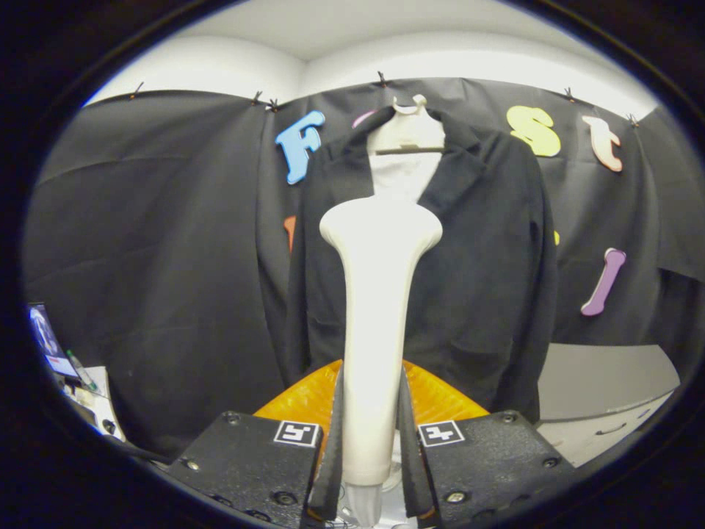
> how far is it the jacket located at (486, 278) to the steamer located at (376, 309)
About 221 mm.
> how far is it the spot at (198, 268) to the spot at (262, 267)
About 303 mm.
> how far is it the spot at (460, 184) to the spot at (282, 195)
About 841 mm.
